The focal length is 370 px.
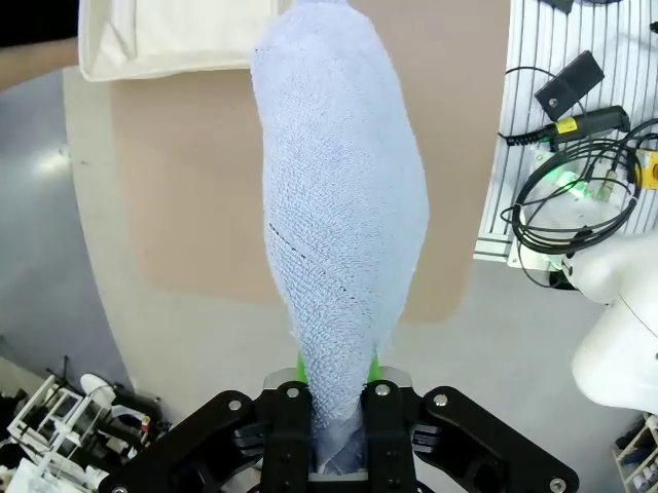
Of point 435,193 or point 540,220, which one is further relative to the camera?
point 540,220

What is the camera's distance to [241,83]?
47.2 cm

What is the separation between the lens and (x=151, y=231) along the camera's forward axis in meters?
0.606

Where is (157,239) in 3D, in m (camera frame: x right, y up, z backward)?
(-0.299, 0.019, -0.611)

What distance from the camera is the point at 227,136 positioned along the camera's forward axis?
510 millimetres

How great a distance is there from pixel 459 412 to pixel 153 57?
562 mm

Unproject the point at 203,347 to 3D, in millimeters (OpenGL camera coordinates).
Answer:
(-686, -538, -1933)

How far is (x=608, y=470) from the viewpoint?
2185 mm

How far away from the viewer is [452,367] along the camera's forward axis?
5.805 feet

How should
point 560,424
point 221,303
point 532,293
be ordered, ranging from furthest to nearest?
point 560,424, point 221,303, point 532,293

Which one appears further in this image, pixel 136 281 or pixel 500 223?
pixel 136 281

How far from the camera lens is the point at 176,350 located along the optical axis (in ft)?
6.506

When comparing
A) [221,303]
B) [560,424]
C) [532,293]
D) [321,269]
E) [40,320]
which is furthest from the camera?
[40,320]

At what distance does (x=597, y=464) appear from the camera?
2.135 meters

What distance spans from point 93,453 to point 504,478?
2931mm

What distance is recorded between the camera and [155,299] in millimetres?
1826

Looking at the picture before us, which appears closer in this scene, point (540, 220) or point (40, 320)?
point (540, 220)

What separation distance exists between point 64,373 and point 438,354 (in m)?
2.922

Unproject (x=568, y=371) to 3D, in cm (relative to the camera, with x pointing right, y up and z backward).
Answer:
(134.3, -67.5, -169.8)

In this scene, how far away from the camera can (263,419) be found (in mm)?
101

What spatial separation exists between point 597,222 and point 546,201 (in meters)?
0.119

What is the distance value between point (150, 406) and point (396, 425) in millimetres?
2713

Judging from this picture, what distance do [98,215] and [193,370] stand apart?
3.432 ft
